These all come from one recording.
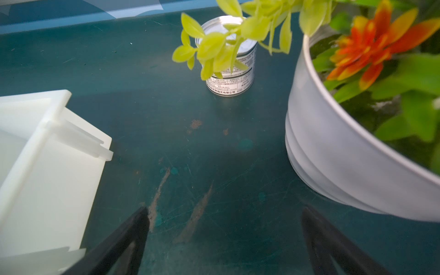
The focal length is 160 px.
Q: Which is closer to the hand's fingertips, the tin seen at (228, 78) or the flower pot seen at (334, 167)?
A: The flower pot.
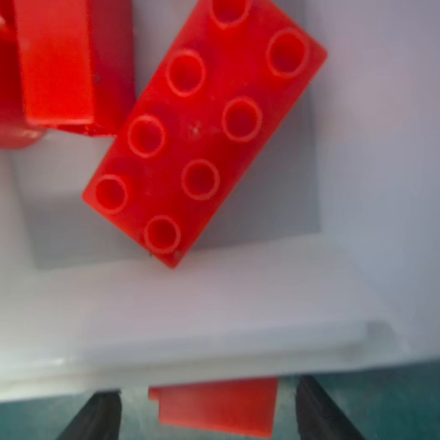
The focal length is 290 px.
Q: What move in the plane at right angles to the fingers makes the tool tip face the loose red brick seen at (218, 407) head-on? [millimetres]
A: Right 7 mm, then down 6 mm.
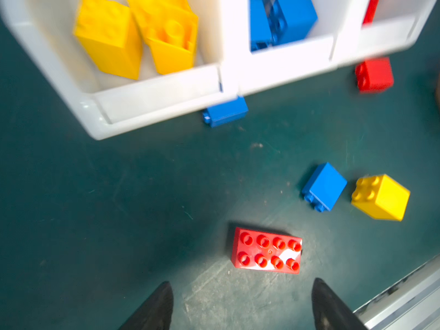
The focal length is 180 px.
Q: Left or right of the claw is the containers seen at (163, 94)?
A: Left.
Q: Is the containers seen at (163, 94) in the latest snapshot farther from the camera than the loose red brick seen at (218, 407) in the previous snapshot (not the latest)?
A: Yes.
